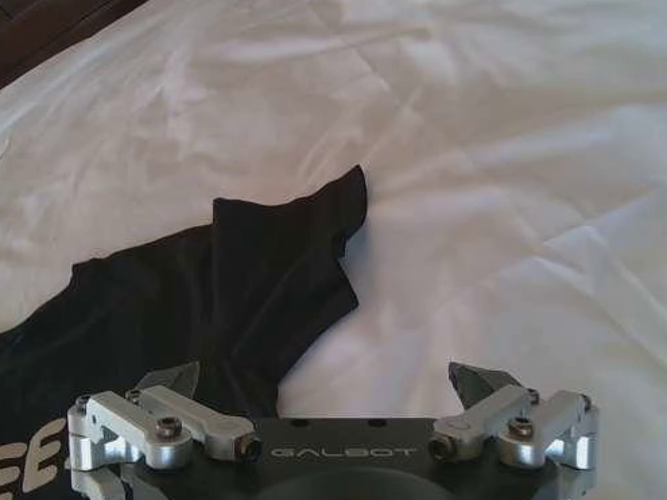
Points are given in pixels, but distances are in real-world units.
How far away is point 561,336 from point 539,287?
0.033m

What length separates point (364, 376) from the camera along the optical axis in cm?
32.2

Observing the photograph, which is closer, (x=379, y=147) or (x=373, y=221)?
(x=373, y=221)

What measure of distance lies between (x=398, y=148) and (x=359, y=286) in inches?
5.61

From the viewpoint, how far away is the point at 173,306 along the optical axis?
0.450 m

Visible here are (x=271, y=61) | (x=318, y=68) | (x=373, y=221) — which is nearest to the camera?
(x=373, y=221)

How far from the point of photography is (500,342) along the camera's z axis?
0.295 metres

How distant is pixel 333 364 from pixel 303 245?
10.6 cm

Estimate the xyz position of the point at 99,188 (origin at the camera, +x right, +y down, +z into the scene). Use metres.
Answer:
(-0.314, -0.083, 0.686)

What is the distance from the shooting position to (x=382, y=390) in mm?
311

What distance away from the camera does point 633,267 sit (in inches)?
11.37

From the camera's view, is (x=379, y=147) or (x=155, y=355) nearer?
(x=155, y=355)

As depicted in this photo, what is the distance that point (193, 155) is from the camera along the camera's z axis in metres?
0.636

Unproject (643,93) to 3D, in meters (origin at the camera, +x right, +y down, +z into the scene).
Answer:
(0.206, -0.104, 0.364)

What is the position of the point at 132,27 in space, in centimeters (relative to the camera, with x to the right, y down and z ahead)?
(-48.2, -53.5, 123.5)

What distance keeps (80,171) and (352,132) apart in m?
0.453

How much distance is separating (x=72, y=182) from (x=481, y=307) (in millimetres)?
644

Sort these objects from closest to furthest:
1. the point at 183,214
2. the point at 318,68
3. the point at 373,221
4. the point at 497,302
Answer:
the point at 497,302
the point at 373,221
the point at 183,214
the point at 318,68

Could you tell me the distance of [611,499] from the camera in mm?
225

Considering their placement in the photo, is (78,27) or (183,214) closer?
(183,214)

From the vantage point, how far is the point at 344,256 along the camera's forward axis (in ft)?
1.277

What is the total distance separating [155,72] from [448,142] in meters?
0.668

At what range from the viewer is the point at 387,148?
46.0 cm
